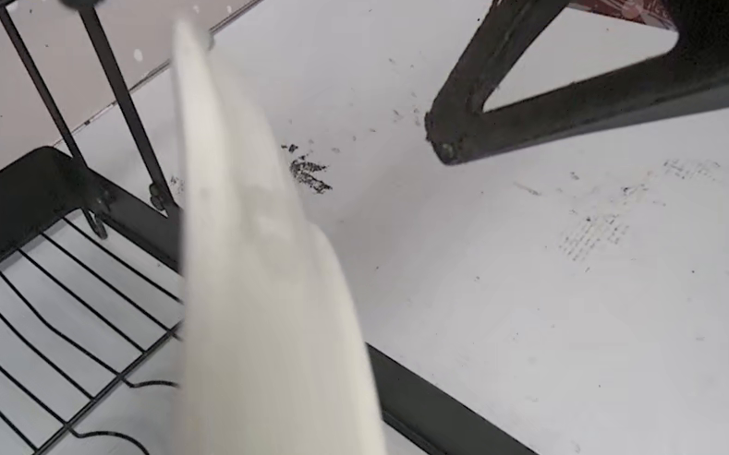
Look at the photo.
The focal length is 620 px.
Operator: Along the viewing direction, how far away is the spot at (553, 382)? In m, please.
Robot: 0.324
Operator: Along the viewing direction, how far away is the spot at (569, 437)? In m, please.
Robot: 0.302
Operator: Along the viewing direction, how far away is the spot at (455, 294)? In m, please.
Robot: 0.372
